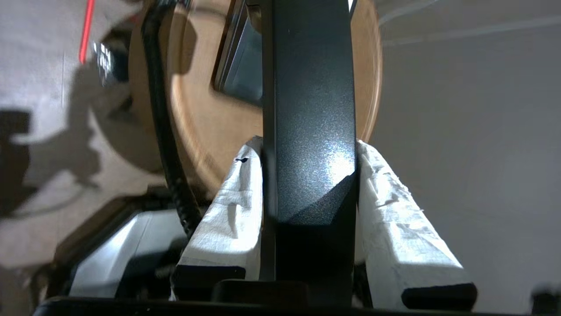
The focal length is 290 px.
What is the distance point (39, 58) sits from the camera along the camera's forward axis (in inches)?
25.93

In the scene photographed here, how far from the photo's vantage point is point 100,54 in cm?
73.1

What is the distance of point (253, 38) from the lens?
0.306 m

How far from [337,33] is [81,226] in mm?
918

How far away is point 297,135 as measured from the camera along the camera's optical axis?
94 millimetres

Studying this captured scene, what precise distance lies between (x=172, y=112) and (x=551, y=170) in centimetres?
85.8

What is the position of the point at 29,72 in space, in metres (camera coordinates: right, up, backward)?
(-0.596, 0.209, -0.653)

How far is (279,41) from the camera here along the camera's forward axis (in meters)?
0.095

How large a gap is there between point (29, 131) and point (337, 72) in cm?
85.0

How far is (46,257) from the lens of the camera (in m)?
0.733

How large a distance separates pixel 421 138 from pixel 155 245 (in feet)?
2.705

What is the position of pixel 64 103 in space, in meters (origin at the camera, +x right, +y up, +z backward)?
(-0.551, 0.147, -0.700)

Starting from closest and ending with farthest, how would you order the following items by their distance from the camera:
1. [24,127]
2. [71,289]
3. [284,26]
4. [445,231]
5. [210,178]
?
[284,26]
[210,178]
[71,289]
[24,127]
[445,231]

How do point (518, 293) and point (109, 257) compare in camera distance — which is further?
point (518, 293)

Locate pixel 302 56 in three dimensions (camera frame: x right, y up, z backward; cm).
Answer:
(0.7, 3.6, -9.5)

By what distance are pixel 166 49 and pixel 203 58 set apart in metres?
0.040

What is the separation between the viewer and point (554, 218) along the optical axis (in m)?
0.665

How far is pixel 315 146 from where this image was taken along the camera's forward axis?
0.094 m

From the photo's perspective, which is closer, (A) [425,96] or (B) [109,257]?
(B) [109,257]

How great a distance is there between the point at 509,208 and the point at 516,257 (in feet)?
0.405

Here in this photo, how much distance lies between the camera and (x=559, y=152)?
0.668 m

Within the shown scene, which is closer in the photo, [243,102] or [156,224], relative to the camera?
[243,102]

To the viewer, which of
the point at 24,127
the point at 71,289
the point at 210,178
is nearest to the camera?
the point at 210,178
